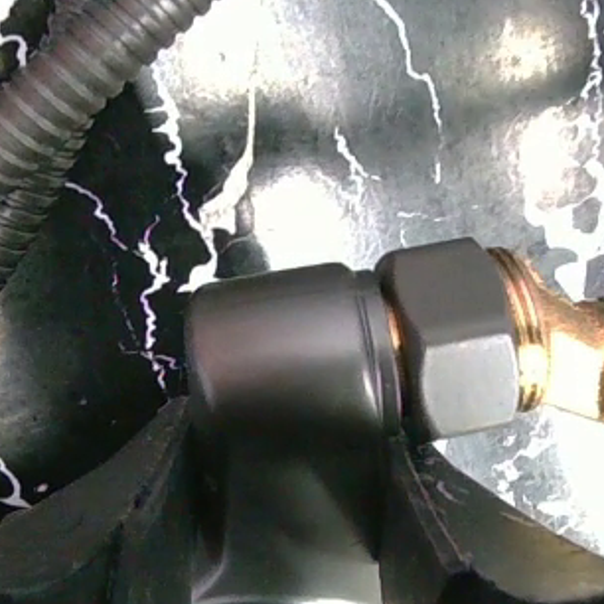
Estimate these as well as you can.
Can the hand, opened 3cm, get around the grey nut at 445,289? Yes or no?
yes
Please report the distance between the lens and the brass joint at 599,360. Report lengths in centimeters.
About 11.0cm from the camera.
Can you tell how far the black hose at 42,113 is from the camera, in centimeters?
Maybe 12.5cm.
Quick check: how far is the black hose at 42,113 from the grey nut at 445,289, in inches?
Roughly 2.8in in a straight line.
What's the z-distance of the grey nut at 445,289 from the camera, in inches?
Its depth is about 4.2in.
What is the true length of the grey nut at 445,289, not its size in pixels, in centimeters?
I make the grey nut at 445,289 about 2.7cm.
